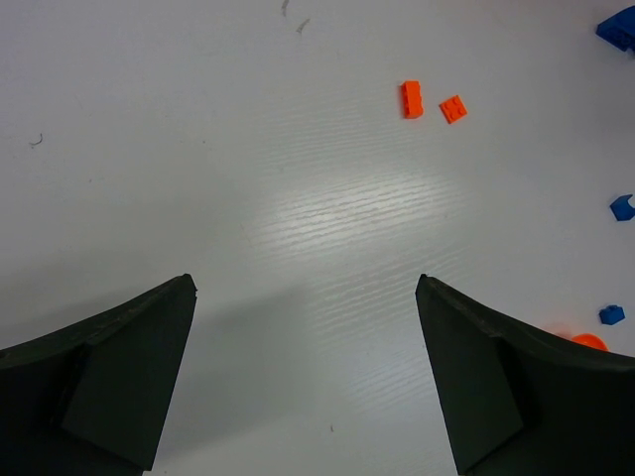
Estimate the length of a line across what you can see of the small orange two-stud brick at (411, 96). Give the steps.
Actual size: about 2.7 cm
Endpoints: (409, 80), (414, 118)
Apparent size = sqrt((414 - 409)^2 + (118 - 80)^2) = 38 px
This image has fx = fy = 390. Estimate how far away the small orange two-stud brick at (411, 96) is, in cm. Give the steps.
Distance from the camera = focal length * actual size / apparent size = 390 * 2.7 / 38 = 27.7 cm
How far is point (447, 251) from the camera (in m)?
0.27
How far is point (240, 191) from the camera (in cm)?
23.6
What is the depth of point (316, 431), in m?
0.24
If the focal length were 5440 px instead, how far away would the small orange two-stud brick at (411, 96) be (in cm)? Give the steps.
Distance from the camera = focal length * actual size / apparent size = 5440 * 2.7 / 38 = 386.5 cm
